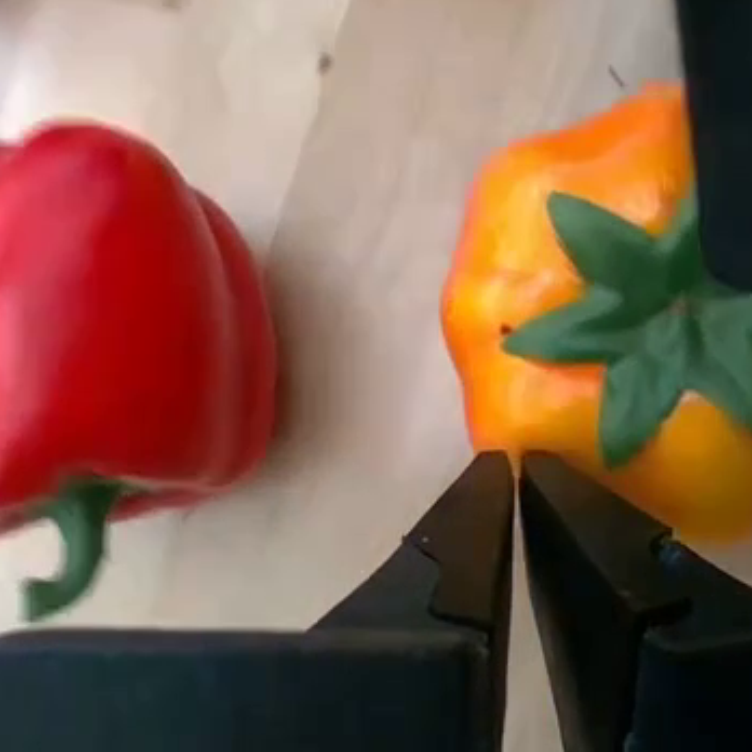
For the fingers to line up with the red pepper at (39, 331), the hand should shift 8 centimeters to the left.
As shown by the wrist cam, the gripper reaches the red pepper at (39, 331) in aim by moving up.
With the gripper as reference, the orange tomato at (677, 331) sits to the right.
